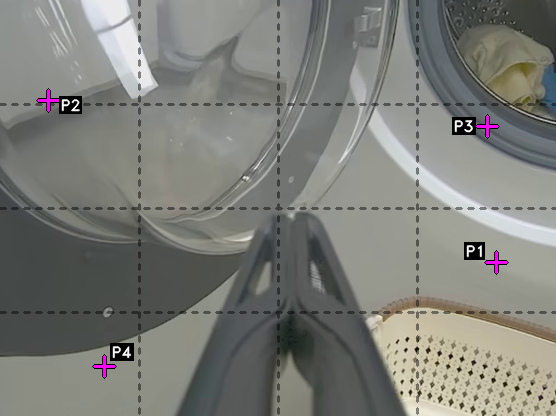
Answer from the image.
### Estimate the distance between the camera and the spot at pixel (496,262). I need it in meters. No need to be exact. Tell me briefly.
Around 0.58 metres.

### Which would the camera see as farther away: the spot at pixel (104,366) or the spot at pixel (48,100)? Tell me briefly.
The spot at pixel (104,366) is the more distant one.

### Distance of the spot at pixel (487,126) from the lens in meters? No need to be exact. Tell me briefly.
It's about 0.52 metres away.

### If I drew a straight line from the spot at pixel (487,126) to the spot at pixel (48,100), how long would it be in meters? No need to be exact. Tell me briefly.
It comes to 0.42 metres.

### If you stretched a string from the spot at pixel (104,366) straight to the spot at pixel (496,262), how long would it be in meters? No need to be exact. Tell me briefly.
0.50 metres

